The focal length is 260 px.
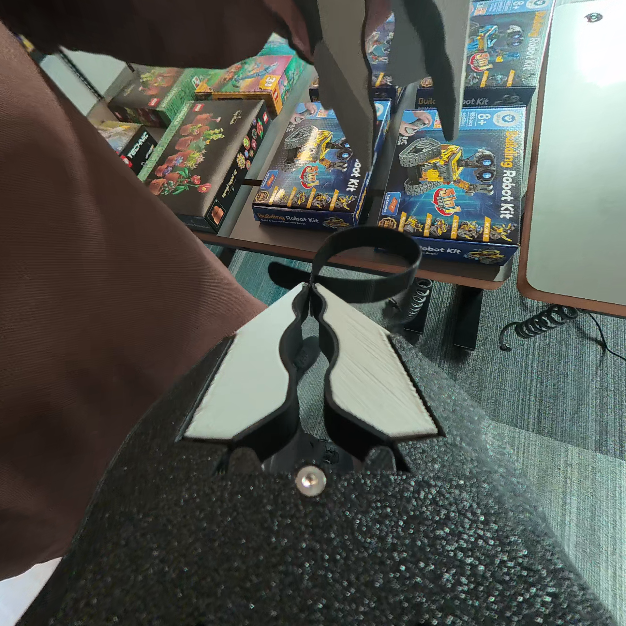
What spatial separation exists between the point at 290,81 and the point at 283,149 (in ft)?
1.08

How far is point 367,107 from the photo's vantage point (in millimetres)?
141

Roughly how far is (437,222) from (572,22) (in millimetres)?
632

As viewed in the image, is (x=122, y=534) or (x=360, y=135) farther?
(x=360, y=135)

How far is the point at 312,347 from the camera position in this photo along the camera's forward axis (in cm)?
110.9

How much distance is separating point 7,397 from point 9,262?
2.58 inches

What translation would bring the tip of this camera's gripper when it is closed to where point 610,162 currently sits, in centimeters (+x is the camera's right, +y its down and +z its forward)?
(51.7, -24.8, 30.4)

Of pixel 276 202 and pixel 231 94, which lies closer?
pixel 276 202

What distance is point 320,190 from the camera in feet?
1.70

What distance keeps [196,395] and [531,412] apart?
1222 millimetres

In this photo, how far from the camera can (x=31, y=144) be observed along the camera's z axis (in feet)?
0.44

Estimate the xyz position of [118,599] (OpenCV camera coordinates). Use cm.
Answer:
(-2.8, 4.1, 3.8)

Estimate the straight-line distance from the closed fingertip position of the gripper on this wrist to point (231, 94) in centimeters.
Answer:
84.1

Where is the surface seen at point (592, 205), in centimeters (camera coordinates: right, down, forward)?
(46.6, -17.9, 43.8)

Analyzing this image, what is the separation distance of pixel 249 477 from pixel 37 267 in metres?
0.16

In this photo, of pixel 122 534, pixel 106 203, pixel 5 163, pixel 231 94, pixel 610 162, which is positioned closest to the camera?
pixel 122 534

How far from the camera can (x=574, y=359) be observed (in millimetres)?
958

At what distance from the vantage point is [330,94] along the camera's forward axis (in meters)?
0.14

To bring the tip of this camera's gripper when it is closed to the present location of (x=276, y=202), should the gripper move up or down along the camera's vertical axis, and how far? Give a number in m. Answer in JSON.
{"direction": "up", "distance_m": 0.212}

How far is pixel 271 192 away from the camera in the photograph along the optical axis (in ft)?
1.80

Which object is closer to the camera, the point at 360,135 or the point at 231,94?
the point at 360,135

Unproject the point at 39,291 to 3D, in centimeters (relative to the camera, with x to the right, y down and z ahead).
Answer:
(-14.2, -1.1, 13.7)

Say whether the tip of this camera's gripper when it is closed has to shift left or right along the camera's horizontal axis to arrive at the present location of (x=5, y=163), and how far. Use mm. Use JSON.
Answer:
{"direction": "left", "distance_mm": 147}

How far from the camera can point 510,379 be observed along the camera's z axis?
0.98 metres

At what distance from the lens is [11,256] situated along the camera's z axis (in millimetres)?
128

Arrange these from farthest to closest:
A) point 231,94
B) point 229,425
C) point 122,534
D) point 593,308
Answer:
1. point 231,94
2. point 593,308
3. point 229,425
4. point 122,534
